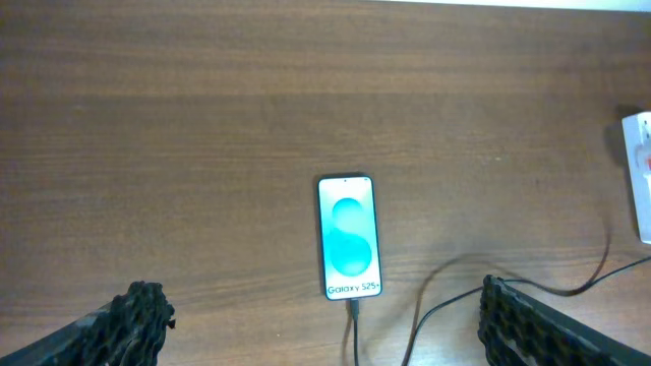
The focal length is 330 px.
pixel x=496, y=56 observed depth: 522 millimeters
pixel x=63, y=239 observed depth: 389 millimeters
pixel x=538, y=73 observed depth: 530 millimeters
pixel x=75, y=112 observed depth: 411 millimeters
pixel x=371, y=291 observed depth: 431 millimeters
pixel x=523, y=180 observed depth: 499 millimeters
